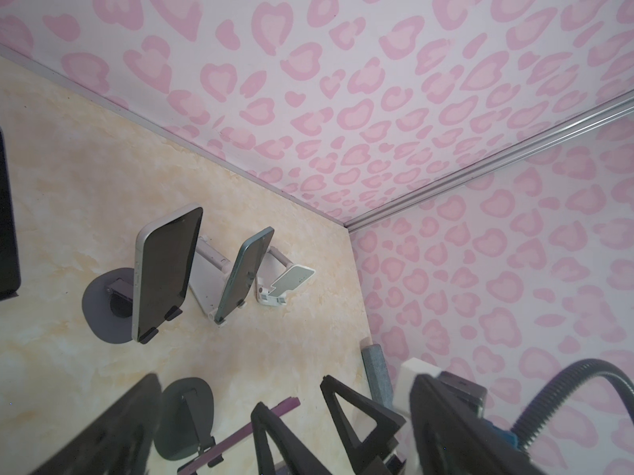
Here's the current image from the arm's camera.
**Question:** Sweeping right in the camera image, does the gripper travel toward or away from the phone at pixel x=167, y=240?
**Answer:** away from

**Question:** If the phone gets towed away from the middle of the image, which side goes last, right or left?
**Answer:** right

